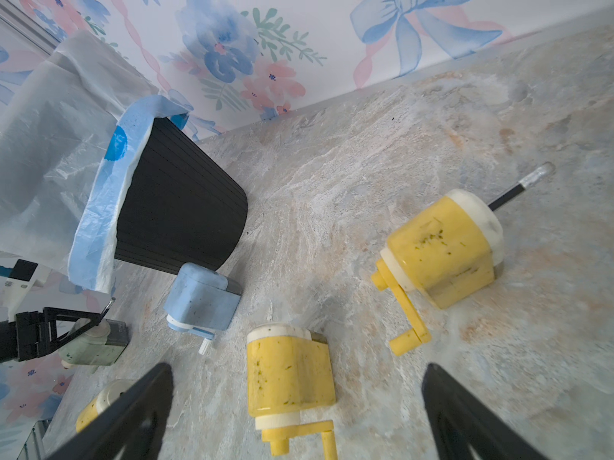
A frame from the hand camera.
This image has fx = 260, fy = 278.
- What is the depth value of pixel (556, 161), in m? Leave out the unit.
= 0.22
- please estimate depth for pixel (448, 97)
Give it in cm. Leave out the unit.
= 31
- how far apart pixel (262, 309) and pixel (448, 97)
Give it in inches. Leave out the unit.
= 13
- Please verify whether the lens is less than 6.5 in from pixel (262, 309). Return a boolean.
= false
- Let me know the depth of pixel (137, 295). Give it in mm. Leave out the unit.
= 543
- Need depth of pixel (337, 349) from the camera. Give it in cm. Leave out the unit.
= 26
